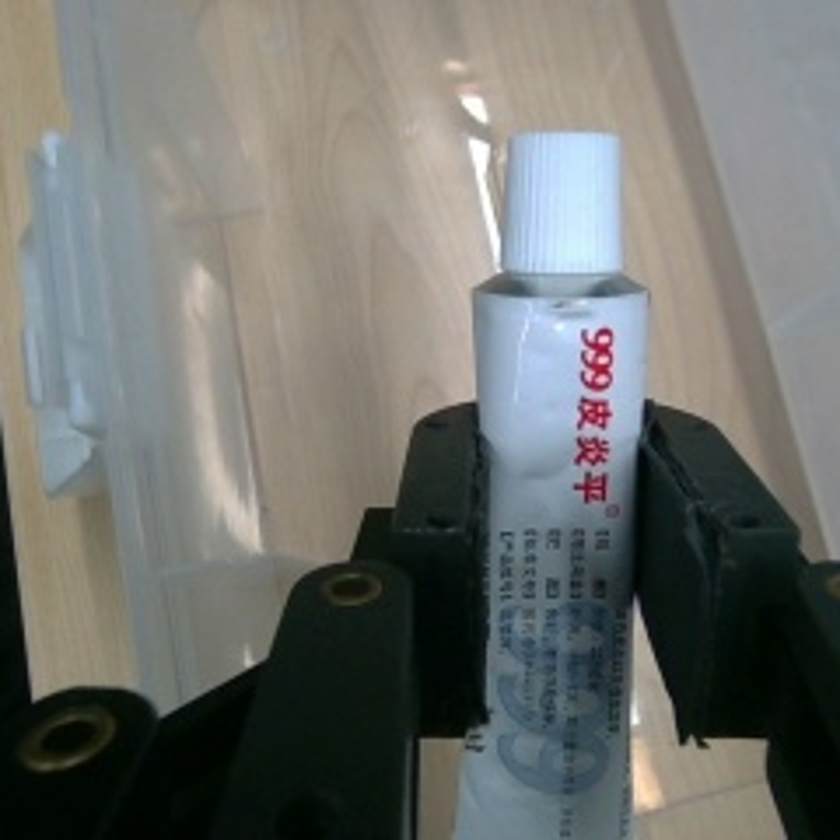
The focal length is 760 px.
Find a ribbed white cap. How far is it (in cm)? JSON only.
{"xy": [561, 176], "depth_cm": 8.8}
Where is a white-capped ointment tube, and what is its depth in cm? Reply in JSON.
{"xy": [558, 309], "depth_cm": 8.6}
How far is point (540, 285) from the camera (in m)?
0.090
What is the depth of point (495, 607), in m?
0.092
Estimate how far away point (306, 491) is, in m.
0.237
